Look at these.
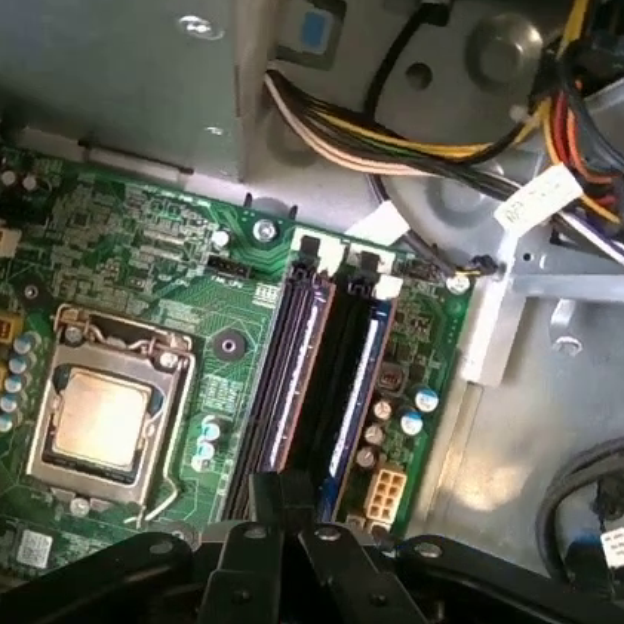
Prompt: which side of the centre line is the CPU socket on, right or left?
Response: left

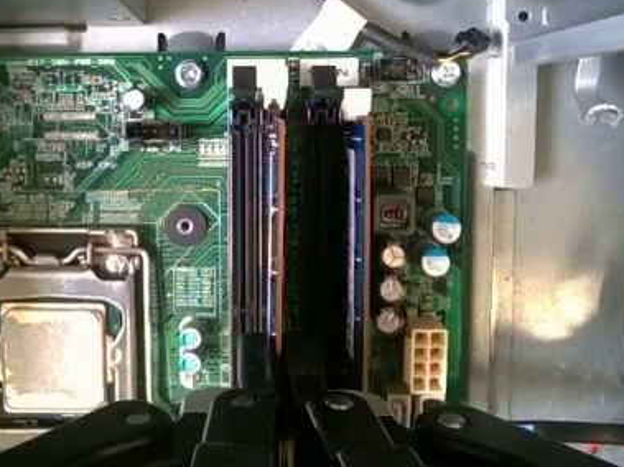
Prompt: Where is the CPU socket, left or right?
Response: left

